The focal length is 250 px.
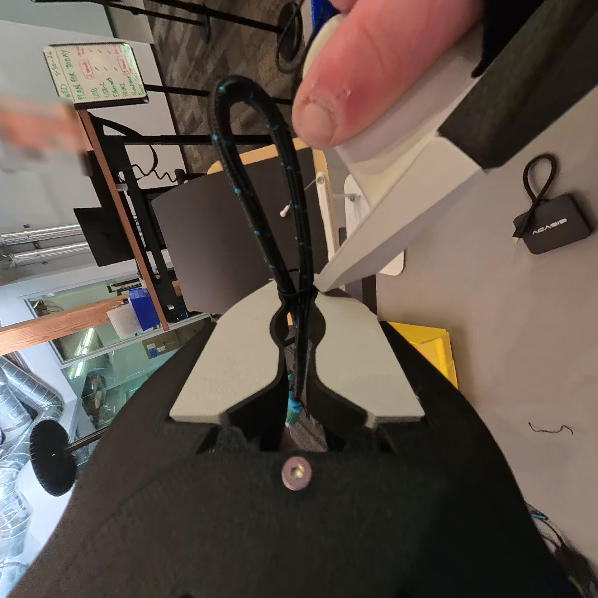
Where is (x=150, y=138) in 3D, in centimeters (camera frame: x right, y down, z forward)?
(-93.4, -101.1, 157.6)

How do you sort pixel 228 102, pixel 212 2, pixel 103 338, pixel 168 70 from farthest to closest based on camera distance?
pixel 103 338
pixel 168 70
pixel 212 2
pixel 228 102

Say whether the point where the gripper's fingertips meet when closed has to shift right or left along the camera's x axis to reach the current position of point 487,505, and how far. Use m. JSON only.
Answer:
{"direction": "right", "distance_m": 0.036}

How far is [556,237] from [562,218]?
0.02m

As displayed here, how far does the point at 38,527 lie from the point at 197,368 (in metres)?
3.94

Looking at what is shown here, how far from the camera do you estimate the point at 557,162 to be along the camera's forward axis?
31.9 cm

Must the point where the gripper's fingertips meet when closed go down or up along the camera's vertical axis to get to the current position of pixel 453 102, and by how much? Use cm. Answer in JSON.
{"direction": "up", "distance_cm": 3.6}

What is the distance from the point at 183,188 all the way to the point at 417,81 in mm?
550

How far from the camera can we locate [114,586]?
0.04 meters

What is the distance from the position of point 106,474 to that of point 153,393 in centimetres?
1.9

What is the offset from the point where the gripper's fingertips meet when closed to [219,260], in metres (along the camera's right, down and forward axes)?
(-0.175, -0.074, 0.406)

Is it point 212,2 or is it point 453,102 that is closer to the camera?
point 453,102

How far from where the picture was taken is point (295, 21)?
4.707 feet

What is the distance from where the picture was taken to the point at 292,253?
490mm

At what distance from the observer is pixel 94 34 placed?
136.35 inches

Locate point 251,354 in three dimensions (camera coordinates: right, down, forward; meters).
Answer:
(-0.015, 0.018, 0.080)

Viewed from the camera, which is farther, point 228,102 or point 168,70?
point 168,70

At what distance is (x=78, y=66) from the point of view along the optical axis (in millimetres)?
1028

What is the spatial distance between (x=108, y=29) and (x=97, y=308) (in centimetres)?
432.2

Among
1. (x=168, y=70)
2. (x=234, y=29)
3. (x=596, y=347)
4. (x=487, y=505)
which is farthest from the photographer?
(x=168, y=70)

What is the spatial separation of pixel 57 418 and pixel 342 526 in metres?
3.98

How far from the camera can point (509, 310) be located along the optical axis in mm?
413

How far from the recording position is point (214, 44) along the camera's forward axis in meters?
2.28

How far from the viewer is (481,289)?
0.44 meters

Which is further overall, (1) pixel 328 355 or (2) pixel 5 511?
(2) pixel 5 511

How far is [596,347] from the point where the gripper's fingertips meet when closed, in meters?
0.46

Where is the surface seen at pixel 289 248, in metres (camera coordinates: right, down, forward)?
(-0.018, -0.098, 0.488)
